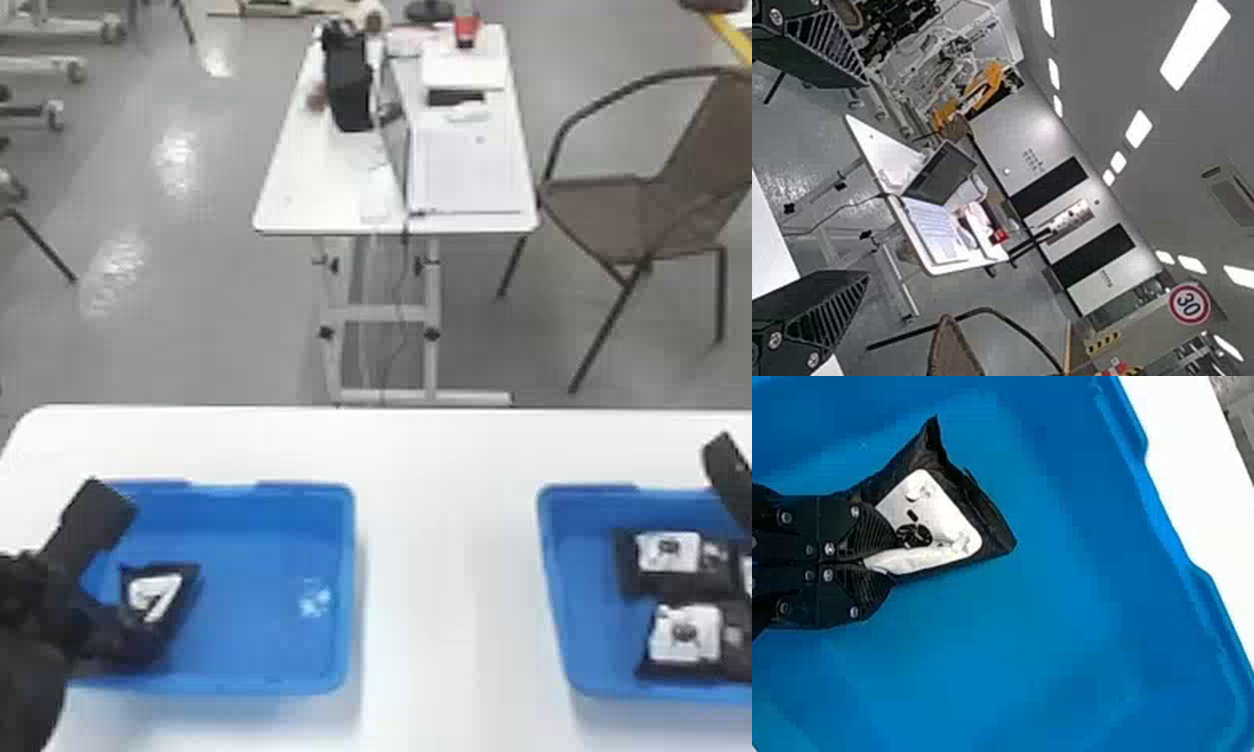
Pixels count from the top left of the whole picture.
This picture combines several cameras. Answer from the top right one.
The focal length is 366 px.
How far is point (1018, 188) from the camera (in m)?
9.08
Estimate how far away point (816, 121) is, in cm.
263.5
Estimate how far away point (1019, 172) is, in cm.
904.1
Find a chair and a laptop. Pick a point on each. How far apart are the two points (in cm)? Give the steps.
Chair: pixel (956, 355), depth ≈ 150.3 cm
Laptop: pixel (942, 173), depth ≈ 127.5 cm
Offset in the image plane ≈ 75.1 cm
Depth offset = 150.3 − 127.5 = 22.8 cm
Total distance = √(offset in the image plane² + depth offset²) = √(75.1² + 22.8²) = 78.5 cm
